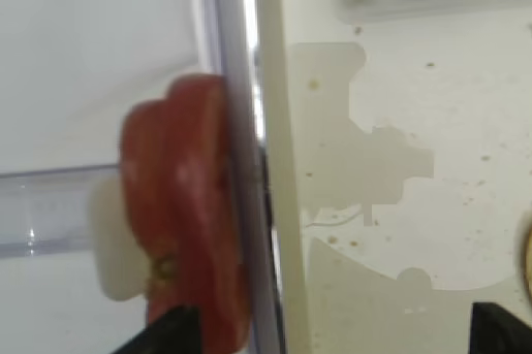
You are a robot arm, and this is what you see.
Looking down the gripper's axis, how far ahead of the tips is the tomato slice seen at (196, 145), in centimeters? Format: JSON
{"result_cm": 3.6}
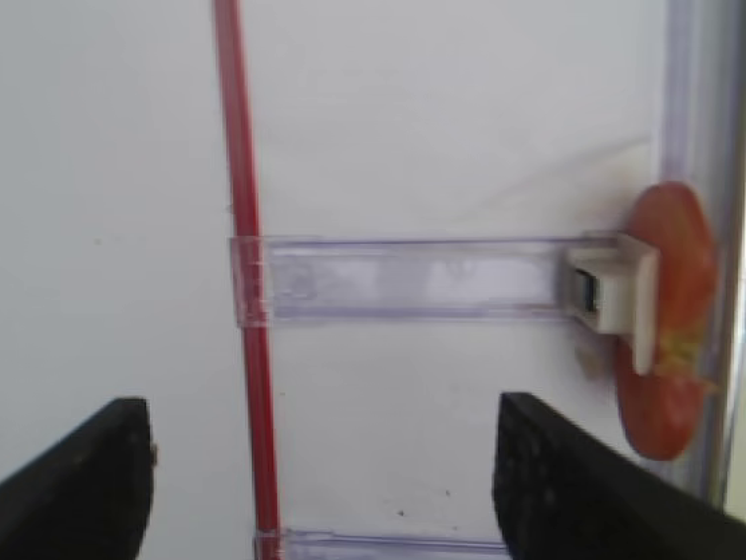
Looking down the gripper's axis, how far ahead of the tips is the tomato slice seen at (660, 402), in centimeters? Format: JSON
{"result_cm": 8.5}
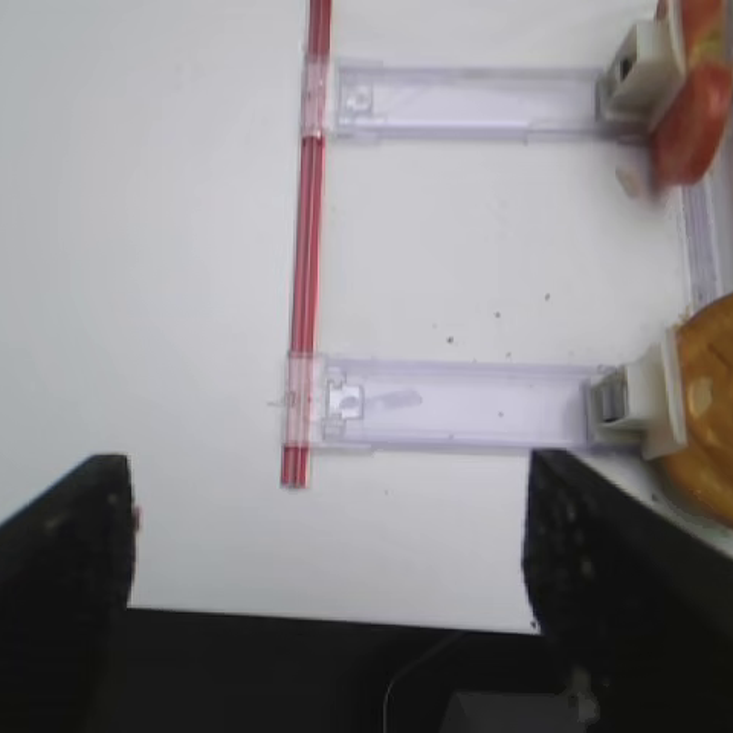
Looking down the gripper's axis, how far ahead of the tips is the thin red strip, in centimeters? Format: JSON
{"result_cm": 27.8}
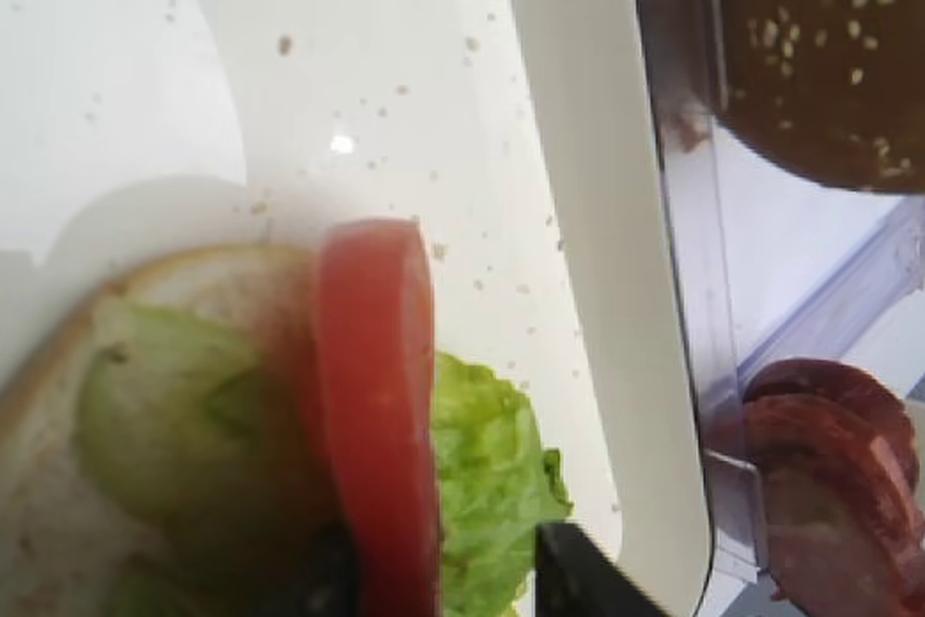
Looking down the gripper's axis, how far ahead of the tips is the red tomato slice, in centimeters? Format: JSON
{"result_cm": 0.7}
